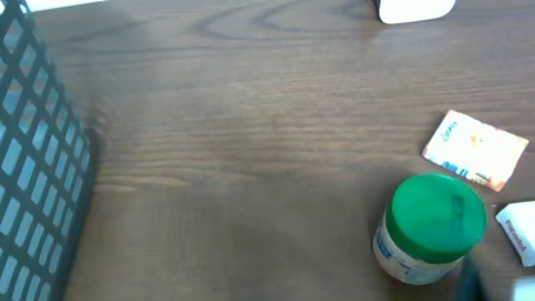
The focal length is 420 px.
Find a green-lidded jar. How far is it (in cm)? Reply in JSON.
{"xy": [430, 230], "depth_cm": 30.4}
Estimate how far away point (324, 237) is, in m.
0.40
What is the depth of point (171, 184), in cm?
45.7
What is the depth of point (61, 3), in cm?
65.9
